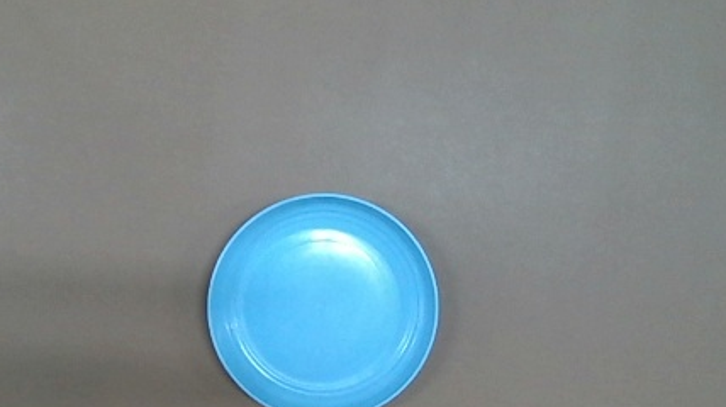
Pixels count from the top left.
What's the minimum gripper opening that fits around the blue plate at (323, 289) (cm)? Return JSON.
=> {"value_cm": 19.8}
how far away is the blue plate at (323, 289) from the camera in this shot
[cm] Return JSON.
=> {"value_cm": 57.7}
